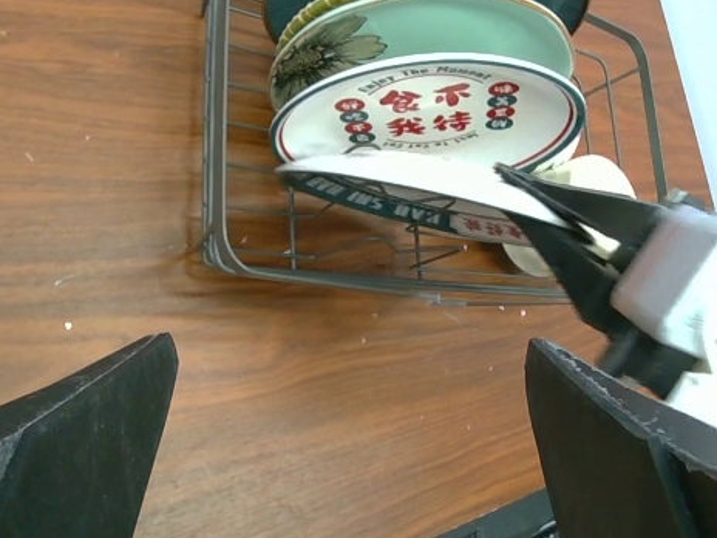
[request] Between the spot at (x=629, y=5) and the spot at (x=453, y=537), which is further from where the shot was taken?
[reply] the spot at (x=629, y=5)
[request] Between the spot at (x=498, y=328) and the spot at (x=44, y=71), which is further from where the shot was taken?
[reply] the spot at (x=498, y=328)
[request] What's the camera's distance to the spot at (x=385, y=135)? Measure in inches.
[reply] 16 inches
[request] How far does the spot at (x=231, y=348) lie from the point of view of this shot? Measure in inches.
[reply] 16 inches
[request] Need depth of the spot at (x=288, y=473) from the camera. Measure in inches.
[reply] 16 inches
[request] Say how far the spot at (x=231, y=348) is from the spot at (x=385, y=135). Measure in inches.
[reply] 7 inches
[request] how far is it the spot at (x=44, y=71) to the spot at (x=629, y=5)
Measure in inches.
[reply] 28 inches
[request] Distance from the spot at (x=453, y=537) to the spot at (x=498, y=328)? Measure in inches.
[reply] 7 inches
